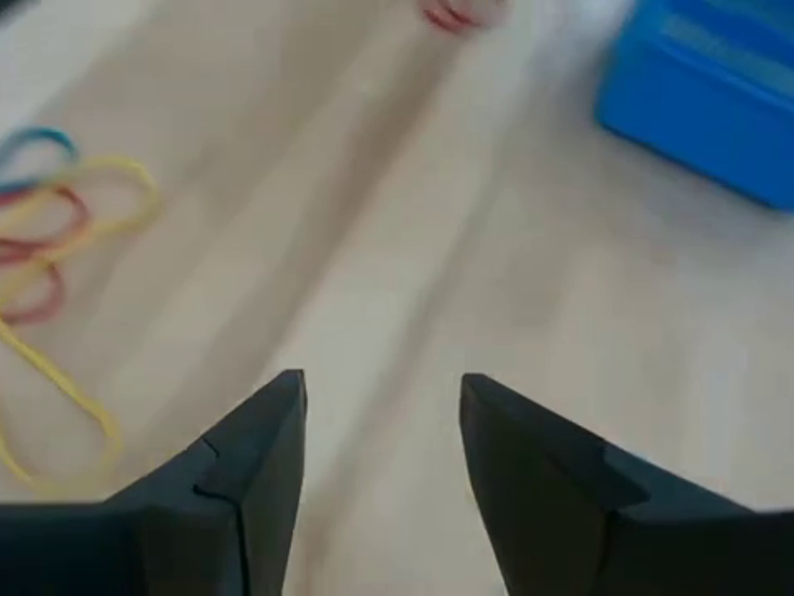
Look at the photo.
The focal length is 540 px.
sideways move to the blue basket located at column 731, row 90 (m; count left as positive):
-0.168
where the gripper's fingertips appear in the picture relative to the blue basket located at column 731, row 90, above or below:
below
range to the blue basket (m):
0.238
